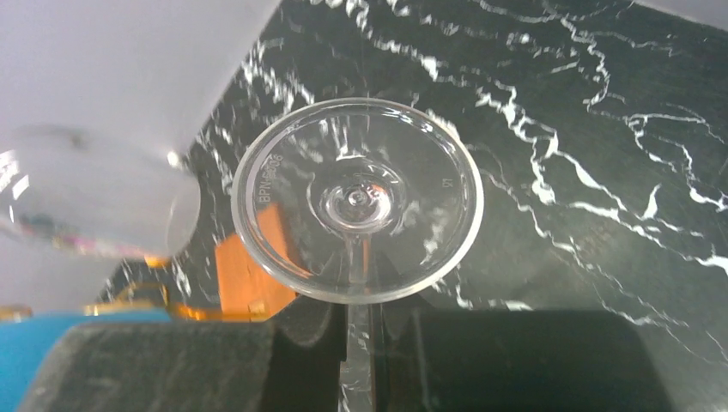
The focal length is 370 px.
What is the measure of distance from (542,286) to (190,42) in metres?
0.531

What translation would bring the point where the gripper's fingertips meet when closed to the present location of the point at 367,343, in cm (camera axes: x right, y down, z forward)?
(0.4, 10.1, 18.4)

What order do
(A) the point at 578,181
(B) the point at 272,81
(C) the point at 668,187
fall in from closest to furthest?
(C) the point at 668,187, (A) the point at 578,181, (B) the point at 272,81

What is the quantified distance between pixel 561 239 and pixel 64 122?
1.979 ft

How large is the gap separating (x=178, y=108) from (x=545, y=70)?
50.7cm

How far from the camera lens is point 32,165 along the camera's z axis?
180 millimetres

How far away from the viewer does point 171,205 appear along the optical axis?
0.761 ft

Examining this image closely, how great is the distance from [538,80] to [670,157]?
10.6cm

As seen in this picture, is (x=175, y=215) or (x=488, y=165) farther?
(x=488, y=165)

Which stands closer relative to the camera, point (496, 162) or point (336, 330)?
point (336, 330)

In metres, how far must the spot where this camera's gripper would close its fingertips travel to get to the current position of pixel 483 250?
0.171

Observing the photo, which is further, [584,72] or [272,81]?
[272,81]

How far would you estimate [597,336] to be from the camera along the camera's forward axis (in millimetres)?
33

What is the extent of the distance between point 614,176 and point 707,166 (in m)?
0.047

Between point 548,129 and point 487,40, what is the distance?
10.3 centimetres

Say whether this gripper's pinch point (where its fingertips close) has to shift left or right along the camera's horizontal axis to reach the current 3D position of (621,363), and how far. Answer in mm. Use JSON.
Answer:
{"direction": "right", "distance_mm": 24}

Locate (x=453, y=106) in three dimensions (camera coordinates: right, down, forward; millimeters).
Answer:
(79, -93, 332)

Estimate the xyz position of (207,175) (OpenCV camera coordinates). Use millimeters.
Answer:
(-235, -51, 553)

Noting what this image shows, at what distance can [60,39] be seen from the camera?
439 millimetres

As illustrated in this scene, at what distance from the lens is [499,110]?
306mm

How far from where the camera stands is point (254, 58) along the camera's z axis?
0.541m

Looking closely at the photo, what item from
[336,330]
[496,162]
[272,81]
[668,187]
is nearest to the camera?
[336,330]

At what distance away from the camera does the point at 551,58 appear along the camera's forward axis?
0.946ft

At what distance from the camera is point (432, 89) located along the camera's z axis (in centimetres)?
34.8

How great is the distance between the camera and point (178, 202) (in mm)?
237

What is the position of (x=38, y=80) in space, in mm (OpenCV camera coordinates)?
(-400, -159, 451)

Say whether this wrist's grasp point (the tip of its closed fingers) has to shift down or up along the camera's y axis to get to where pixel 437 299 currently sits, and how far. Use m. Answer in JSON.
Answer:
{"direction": "down", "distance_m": 0.055}
